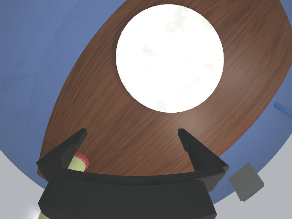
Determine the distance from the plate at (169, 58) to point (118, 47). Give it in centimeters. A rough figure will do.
12 cm
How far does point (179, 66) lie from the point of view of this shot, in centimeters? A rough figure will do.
26 cm
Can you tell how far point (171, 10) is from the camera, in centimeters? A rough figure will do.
20 cm
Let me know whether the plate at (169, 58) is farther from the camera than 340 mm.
No
